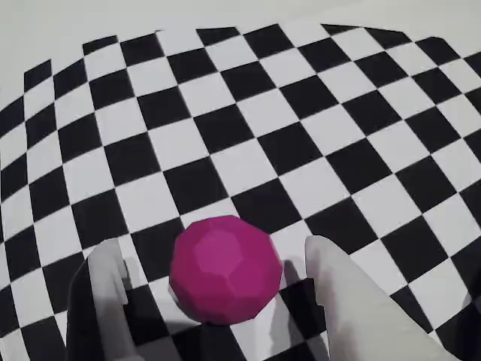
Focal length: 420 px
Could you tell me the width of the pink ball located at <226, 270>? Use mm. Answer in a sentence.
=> The pink ball located at <226, 270> measures 33 mm across.
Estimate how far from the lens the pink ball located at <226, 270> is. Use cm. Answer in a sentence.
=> Looking through the camera, the pink ball located at <226, 270> is about 10.6 cm away.
